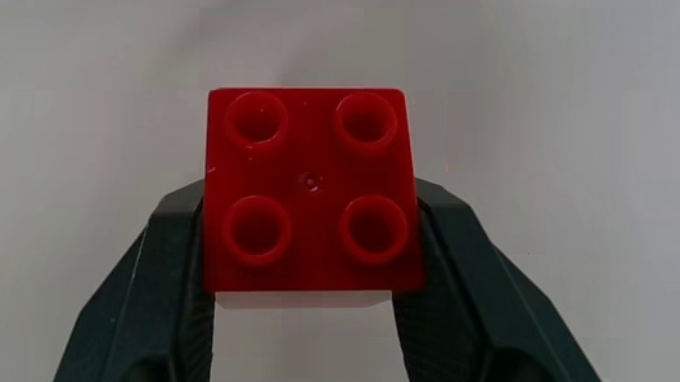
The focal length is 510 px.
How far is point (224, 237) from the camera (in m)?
0.07
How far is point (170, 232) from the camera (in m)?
0.07
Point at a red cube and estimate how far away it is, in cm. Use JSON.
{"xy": [311, 210], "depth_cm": 7.5}
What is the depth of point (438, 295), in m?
0.07
